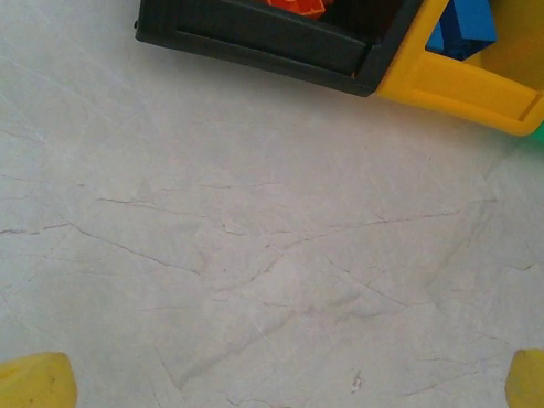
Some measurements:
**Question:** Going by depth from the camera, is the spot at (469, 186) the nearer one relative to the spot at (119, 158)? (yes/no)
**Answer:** No

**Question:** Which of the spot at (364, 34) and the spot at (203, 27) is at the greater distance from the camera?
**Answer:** spot at (364, 34)

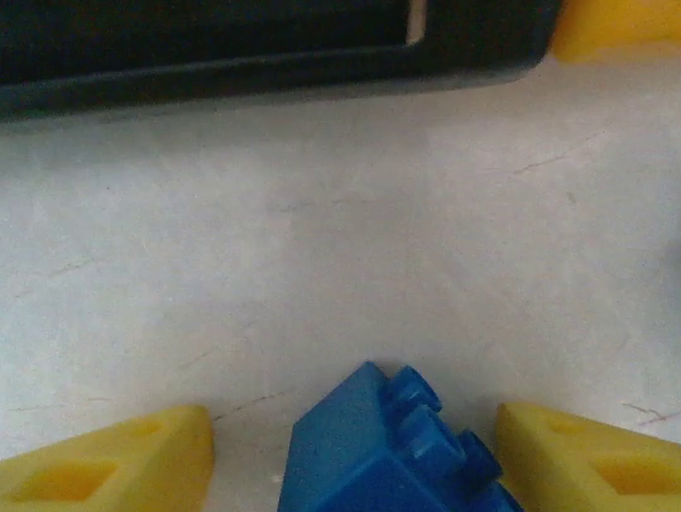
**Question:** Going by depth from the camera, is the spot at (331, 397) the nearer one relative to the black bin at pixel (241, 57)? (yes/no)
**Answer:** No

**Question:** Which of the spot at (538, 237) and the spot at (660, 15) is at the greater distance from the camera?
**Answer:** spot at (538, 237)

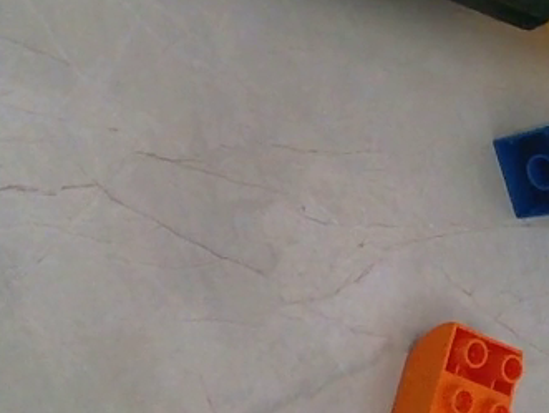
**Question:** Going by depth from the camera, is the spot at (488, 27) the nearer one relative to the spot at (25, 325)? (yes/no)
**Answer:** No

